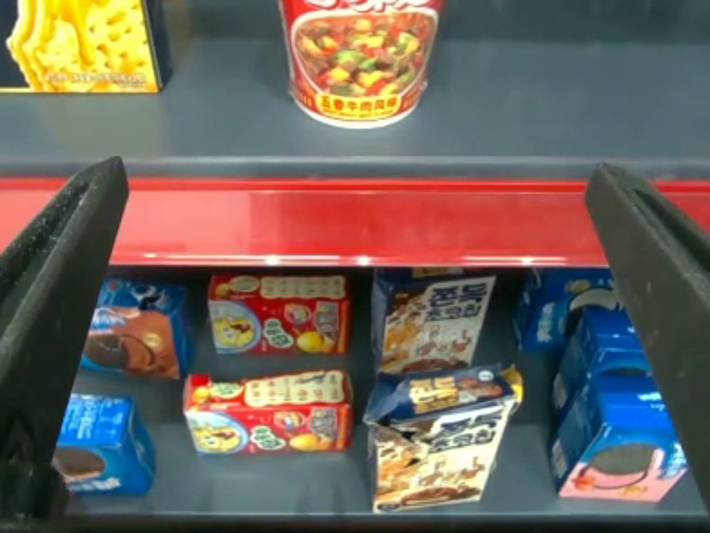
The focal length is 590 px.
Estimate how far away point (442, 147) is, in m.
0.280
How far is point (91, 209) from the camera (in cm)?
10.8
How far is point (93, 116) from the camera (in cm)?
29.5
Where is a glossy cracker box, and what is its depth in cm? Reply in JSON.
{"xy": [279, 314], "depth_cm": 63.2}
